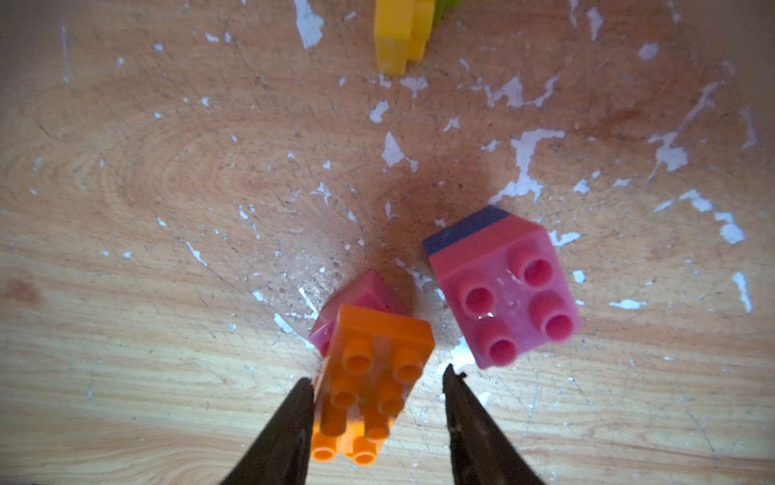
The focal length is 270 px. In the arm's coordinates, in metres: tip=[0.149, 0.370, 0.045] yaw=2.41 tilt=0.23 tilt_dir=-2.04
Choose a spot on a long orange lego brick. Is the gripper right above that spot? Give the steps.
Long orange lego brick: at (368, 378)
Going straight down, the gripper lands at: (381, 392)
Gap right in the image ≈ -0.004 m
Gap up in the image ≈ 0.012 m
Image right, in the arm's axes = (cos(yaw), sin(yaw)) = (cos(2.41), sin(2.41)) = (-0.744, 0.668)
Image up, in the arm's axes = (-sin(yaw), cos(yaw)) = (-0.668, -0.744)
Move = gap right × image right + gap up × image up = -0.004 × (-0.744, 0.668) + 0.012 × (-0.668, -0.744) = (-0.005, -0.012) m
Target = tip + move = (0.149, 0.370) + (-0.005, -0.012) = (0.144, 0.358) m
Distance to move = √((-0.005)² + (-0.012)²) = 0.013 m
Lined up (within 0.02 m)? 0.013 < 0.02, so yes
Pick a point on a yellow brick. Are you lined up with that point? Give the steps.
Yellow brick: at (400, 37)
Going straight down, the gripper lands at: (381, 392)
Gap right in the image ≈ 0.004 m
Gap up in the image ≈ 0.102 m
Image right, in the arm's axes = (cos(yaw), sin(yaw)) = (cos(2.41), sin(2.41)) = (-0.744, 0.668)
Image up, in the arm's axes = (-sin(yaw), cos(yaw)) = (-0.668, -0.744)
Move = gap right × image right + gap up × image up = 0.004 × (-0.744, 0.668) + 0.102 × (-0.668, -0.744) = (-0.071, -0.073) m
Target = tip + move = (0.149, 0.370) + (-0.071, -0.073) = (0.078, 0.297) m
Distance to move = √((-0.071)² + (-0.073)²) = 0.102 m
Lined up (within 0.02 m)? 0.102 ≥ 0.02, so no
